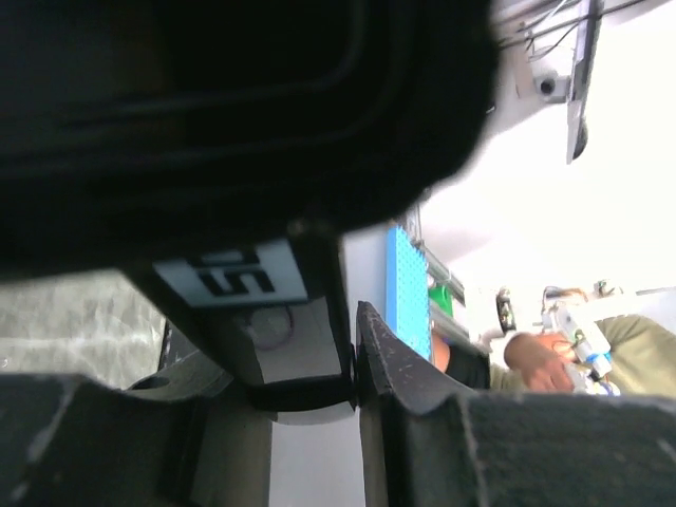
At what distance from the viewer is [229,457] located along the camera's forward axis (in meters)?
0.072

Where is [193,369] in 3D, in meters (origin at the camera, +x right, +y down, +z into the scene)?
(-0.028, 0.022, 0.081)

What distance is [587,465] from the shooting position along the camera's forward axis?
30 mm

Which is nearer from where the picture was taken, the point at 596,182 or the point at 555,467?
the point at 555,467

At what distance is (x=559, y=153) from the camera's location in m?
1.080

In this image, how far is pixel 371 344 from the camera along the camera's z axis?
9.7 centimetres

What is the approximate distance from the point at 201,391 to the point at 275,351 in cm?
1.8

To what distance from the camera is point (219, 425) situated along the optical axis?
2.56 inches

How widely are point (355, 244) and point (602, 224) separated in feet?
3.859

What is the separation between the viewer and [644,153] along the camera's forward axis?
1.062 metres

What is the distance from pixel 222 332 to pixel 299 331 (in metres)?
0.014

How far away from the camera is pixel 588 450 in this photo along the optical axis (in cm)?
3.1

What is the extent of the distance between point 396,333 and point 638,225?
48.34 inches

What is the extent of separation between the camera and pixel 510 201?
128.1 centimetres

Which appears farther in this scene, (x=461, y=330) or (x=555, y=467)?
(x=461, y=330)

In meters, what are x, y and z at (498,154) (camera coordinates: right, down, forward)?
(0.426, -0.268, 1.087)

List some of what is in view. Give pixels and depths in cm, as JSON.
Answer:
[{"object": "black bar", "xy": [306, 391], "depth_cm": 10.2}]

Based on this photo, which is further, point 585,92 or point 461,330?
point 461,330
